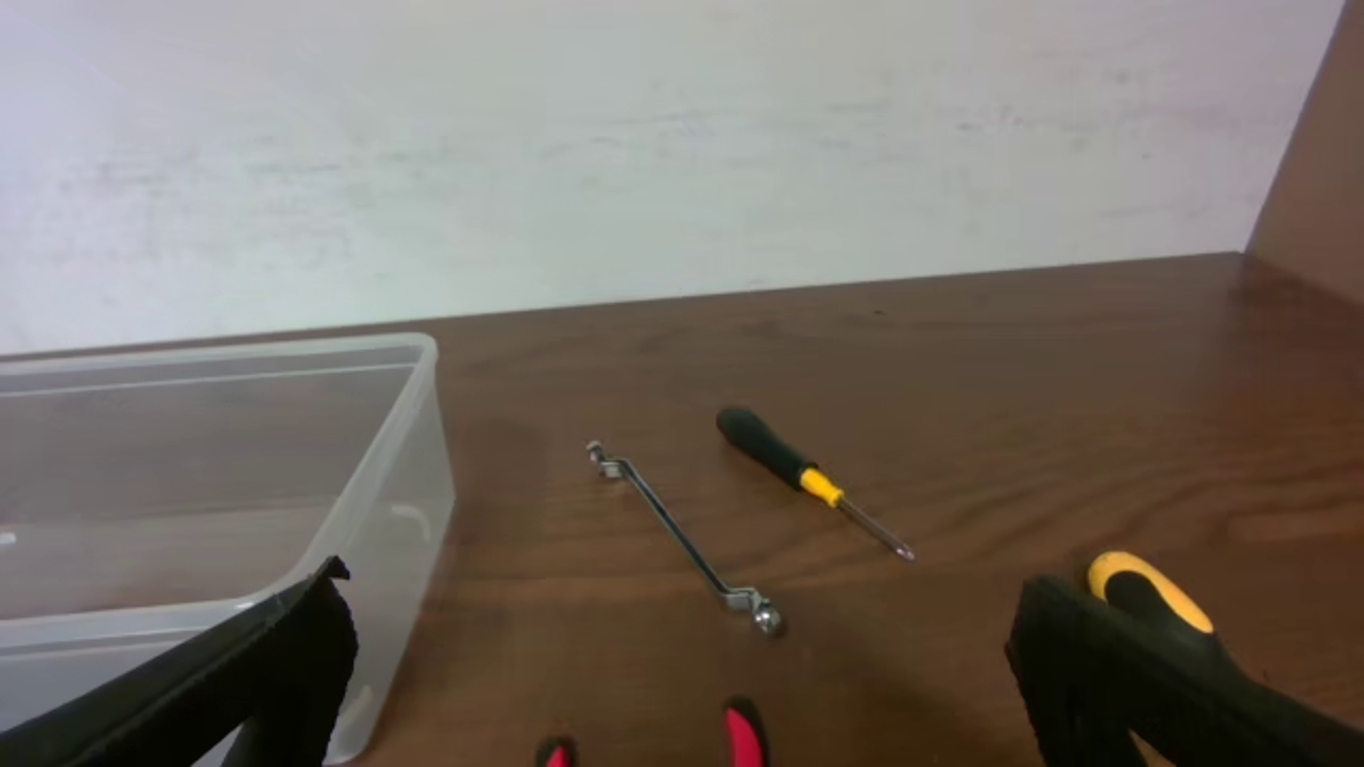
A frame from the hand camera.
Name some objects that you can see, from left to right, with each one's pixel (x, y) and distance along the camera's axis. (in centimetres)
- white plastic bin: [148, 501], 38.2 cm
- black yellow screwdriver: [742, 427], 41.7 cm
- yellow black tool handle: [742, 429], 41.5 cm
- metal wrench: [759, 608], 30.6 cm
- yellow black tool handle: [1124, 580], 27.9 cm

